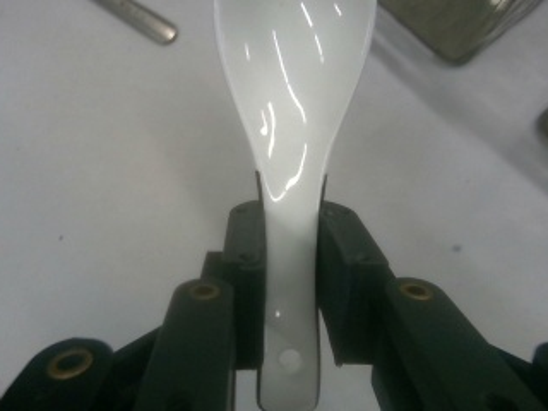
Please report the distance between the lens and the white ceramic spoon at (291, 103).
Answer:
Around 3.2in.
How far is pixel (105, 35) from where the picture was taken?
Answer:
Around 8.0in.
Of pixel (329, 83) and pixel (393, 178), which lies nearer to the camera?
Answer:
Pixel (329, 83).
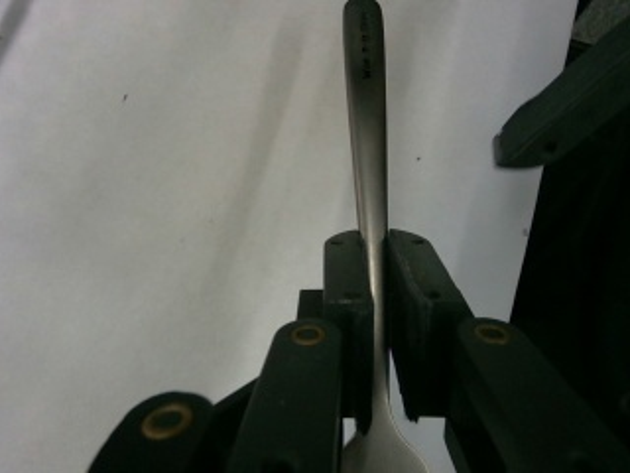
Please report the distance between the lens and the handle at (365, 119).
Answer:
Around 4.0in.
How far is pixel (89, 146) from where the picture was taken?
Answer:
Around 7.1in.
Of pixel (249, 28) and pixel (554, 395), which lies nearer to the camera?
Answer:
Pixel (554, 395).
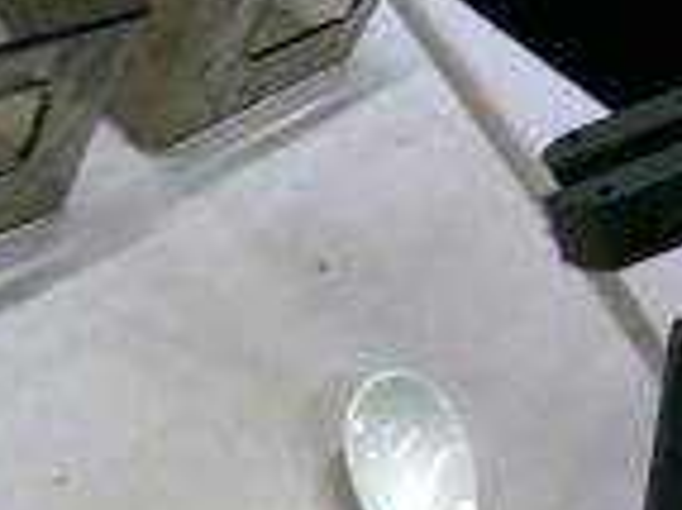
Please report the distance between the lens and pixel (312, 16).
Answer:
Around 15.8in.
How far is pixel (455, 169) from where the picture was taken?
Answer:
Around 17.8in.
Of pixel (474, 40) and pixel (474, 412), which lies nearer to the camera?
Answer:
Pixel (474, 412).
